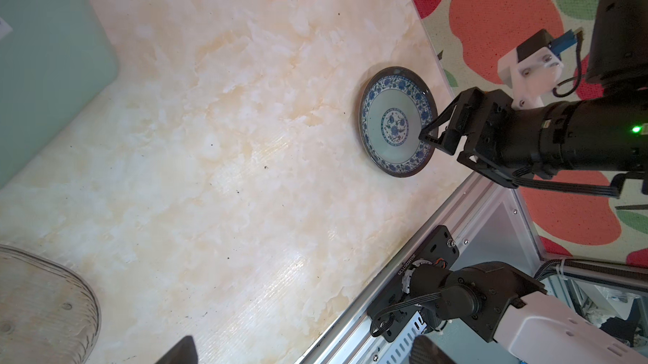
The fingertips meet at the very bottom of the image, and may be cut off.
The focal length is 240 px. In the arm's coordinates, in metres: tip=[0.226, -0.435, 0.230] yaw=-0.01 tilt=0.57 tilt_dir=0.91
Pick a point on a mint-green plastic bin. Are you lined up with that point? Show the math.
Mint-green plastic bin: pixel (49, 66)
Where the gripper would land: (238, 251)
Gap right in the image: about -0.135 m
Gap up in the image: about 0.145 m
Image right, in the arm's axes = (cos(yaw), sin(yaw)) = (cos(-0.01), sin(-0.01)) = (1.000, -0.010)
Image up, in the arm's axes = (-sin(yaw), cos(yaw)) = (0.010, 1.000)
Move = gap right * image right + gap up * image up = -0.135 * (1.000, -0.010) + 0.145 * (0.010, 1.000) = (-0.134, 0.146) m
Goal = tip + move = (0.226, -0.435) + (-0.134, 0.146) = (0.092, -0.289) m
Distance to move = sqrt((-0.134)^2 + 0.146^2) = 0.198 m
Lined up (within 0.02 m)? 0.198 >= 0.02, so no
